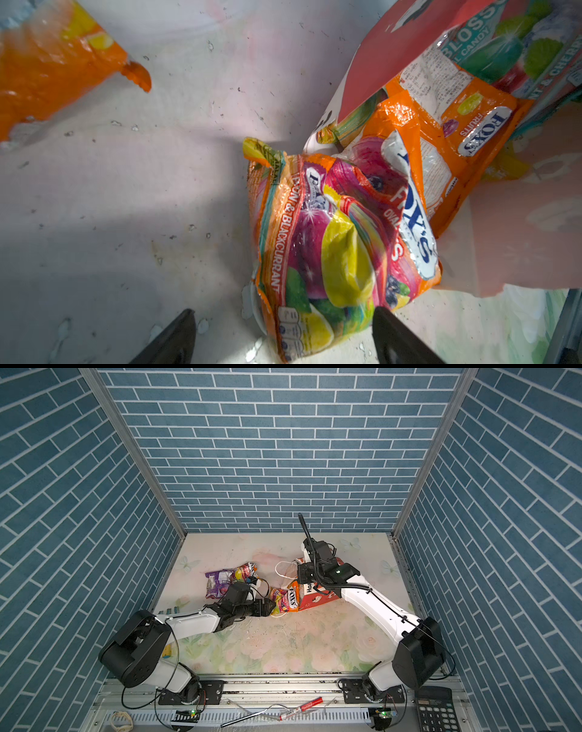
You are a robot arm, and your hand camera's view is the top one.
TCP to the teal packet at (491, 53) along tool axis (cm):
13.1
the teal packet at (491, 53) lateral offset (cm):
right by 16.8
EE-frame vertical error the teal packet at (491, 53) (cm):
up by 11.2
